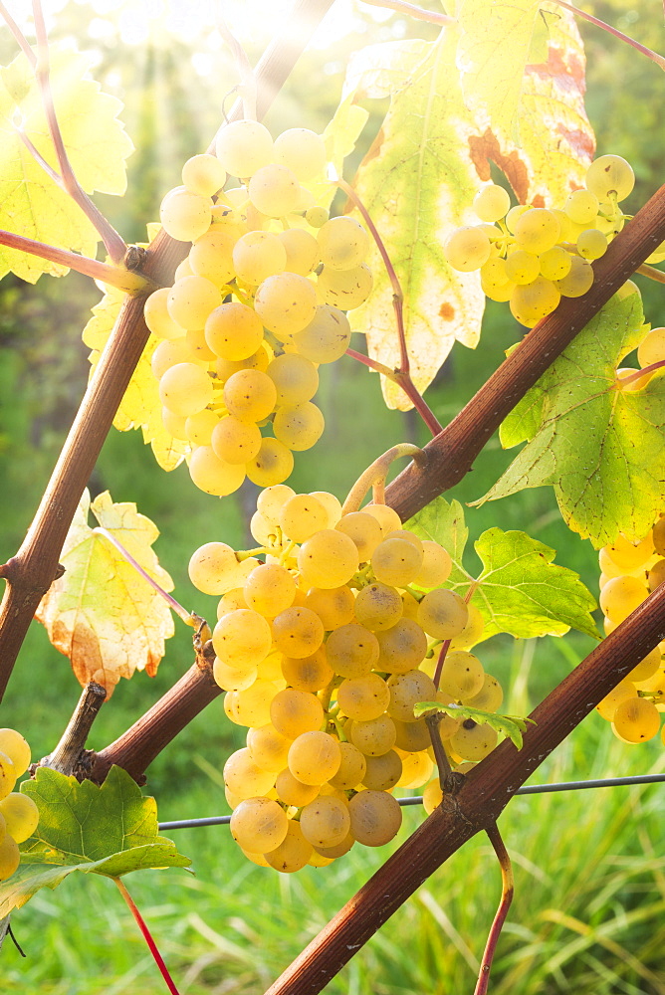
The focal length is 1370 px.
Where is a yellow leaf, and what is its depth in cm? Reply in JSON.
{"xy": [108, 597], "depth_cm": 44.0}
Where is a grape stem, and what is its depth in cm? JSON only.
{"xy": [398, 309], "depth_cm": 37.1}
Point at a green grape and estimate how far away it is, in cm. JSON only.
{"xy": [286, 303], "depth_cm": 30.7}
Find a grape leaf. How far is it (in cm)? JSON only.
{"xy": [420, 220], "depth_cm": 42.1}
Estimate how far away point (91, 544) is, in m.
0.446
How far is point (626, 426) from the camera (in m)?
0.360
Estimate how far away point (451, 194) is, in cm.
42.0
